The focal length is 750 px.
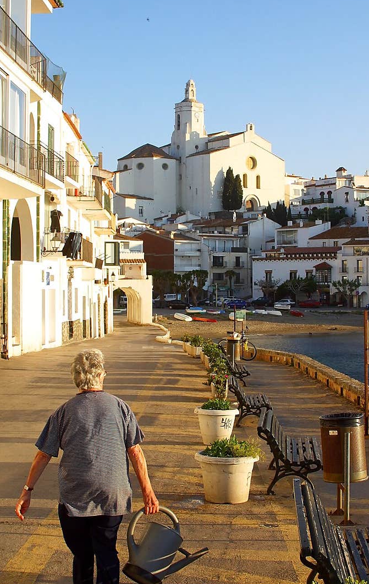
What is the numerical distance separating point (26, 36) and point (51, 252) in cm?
822

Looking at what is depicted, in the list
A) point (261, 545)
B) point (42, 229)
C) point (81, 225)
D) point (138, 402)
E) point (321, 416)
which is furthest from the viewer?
point (81, 225)

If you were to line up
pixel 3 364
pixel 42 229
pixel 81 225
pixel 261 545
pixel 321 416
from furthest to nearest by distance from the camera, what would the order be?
pixel 81 225, pixel 42 229, pixel 3 364, pixel 321 416, pixel 261 545

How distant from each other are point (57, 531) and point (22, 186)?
45.8 ft

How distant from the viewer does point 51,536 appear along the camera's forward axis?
20.5 feet

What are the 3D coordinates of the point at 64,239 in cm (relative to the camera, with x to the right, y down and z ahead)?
(-477, -209, 2962)

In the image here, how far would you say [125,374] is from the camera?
65.7ft

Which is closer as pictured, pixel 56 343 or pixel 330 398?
pixel 330 398

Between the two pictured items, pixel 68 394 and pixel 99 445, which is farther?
pixel 68 394

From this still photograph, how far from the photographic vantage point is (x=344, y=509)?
6.99 meters

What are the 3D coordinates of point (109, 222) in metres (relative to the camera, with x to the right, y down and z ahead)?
(-4.93, -4.61, 49.34)

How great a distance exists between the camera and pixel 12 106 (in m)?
19.5

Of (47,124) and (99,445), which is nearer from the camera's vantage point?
(99,445)

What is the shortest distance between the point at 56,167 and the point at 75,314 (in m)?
9.23

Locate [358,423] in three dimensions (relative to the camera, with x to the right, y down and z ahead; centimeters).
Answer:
(169, 127, 722)

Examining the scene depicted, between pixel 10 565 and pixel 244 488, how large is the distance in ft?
8.98

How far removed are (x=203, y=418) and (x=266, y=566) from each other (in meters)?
4.42

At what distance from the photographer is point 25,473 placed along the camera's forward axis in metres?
8.47

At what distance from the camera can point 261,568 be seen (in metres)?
5.52

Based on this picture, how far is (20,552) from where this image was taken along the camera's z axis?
19.1ft

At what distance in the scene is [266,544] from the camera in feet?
20.1

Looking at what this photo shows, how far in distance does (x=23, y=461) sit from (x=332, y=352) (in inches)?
1818

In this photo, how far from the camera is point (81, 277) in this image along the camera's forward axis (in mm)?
36603
